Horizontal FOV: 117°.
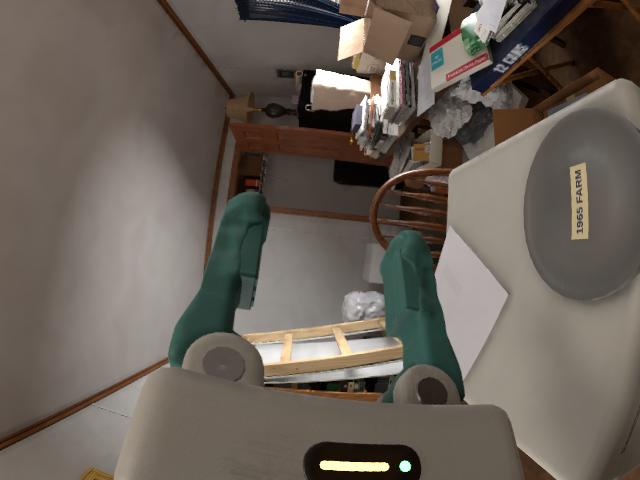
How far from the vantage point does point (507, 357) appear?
319 millimetres

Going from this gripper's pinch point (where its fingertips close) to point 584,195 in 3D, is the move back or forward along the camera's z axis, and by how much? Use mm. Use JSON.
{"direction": "forward", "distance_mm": 86}

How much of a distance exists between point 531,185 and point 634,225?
0.490ft

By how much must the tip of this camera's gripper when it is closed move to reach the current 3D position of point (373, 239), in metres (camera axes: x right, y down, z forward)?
(0.585, -0.004, 3.286)

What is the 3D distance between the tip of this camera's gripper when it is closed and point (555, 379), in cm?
29.2

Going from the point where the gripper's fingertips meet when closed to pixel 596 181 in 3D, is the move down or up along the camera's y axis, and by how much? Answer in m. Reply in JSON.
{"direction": "up", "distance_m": 0.049}

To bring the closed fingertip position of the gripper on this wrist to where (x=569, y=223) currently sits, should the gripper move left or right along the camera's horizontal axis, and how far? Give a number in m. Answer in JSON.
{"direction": "right", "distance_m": 0.232}

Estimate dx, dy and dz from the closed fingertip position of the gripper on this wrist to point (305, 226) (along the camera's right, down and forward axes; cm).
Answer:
(-16.0, -14.4, 325.3)

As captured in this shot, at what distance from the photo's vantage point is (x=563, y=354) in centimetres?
22.7

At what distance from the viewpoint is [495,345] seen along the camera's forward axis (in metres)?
0.350

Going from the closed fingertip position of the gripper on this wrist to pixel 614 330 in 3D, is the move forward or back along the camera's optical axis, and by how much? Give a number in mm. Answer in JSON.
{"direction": "forward", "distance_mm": 48}

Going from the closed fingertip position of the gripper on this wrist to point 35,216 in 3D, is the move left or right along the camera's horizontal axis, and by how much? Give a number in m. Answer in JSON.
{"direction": "left", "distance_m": 1.454}

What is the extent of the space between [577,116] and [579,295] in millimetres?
168

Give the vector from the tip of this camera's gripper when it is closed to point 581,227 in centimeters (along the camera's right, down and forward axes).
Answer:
(23.2, -1.0, 9.0)

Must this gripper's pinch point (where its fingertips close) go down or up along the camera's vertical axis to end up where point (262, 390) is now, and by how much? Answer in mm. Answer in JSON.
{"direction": "down", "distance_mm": 26}

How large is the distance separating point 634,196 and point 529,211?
144 millimetres

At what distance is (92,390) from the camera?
1.527 meters

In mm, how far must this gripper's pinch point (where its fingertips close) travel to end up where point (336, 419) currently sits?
85

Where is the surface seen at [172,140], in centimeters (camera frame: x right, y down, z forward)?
(-125.9, -85.0, 237.8)

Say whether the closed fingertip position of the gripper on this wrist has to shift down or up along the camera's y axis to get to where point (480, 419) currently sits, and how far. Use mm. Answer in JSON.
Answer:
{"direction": "down", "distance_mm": 36}
